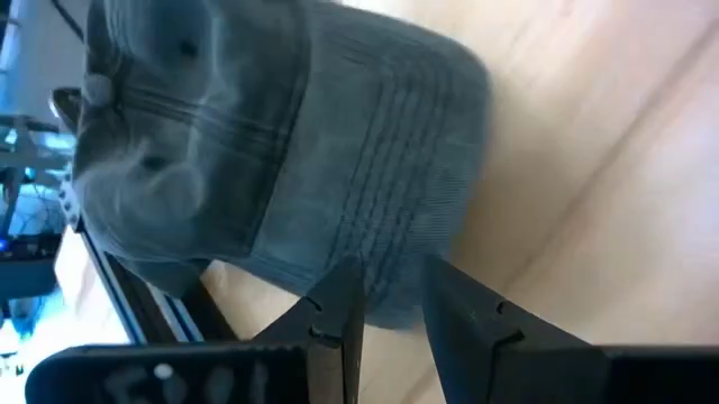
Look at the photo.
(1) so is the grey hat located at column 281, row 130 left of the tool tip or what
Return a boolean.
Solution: true
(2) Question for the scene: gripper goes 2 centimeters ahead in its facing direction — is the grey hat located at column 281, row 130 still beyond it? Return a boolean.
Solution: true
